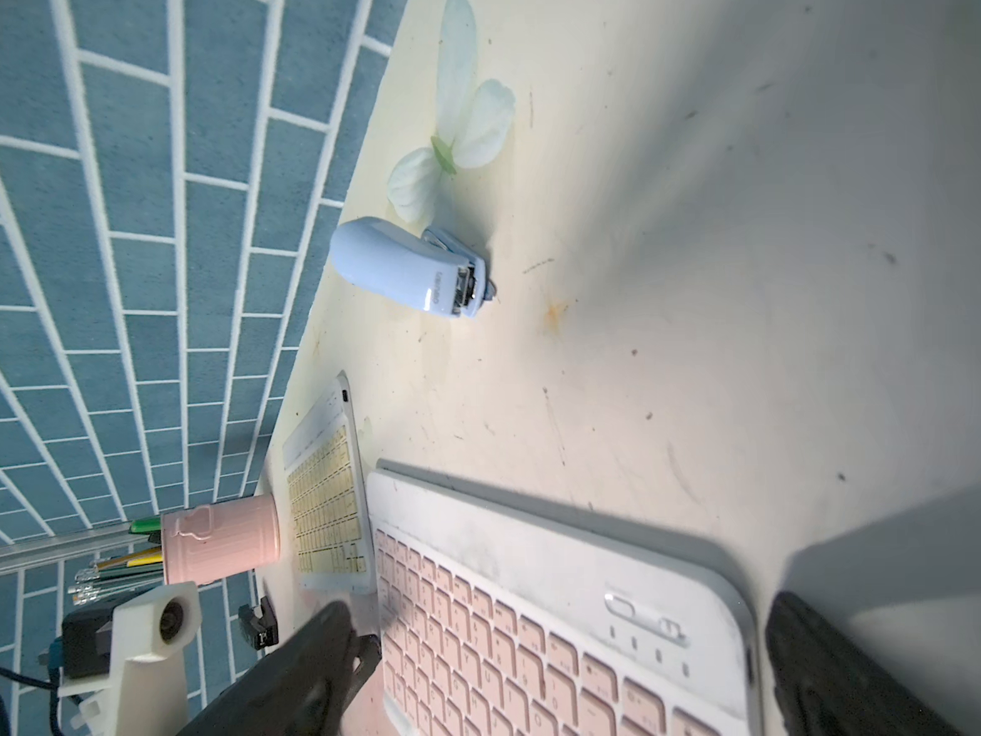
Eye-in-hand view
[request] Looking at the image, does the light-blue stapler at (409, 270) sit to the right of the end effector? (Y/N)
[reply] N
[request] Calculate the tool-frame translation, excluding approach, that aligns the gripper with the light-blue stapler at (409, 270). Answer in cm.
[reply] left 5.5; up 4.9
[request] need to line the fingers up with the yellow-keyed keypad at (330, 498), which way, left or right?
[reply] left
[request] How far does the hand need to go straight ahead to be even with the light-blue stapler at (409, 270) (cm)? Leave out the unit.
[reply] 9.6
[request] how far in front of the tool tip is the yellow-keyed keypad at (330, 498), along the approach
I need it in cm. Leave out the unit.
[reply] 21.8
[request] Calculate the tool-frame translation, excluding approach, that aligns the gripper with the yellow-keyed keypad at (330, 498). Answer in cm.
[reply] left 19.2; down 16.6
